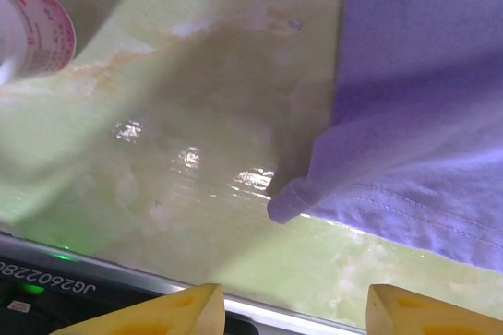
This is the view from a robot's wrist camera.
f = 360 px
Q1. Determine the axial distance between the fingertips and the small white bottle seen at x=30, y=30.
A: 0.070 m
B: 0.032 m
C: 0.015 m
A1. B

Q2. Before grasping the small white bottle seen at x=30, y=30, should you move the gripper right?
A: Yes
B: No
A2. B

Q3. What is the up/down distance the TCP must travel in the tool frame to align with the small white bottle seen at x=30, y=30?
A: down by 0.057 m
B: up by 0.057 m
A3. B

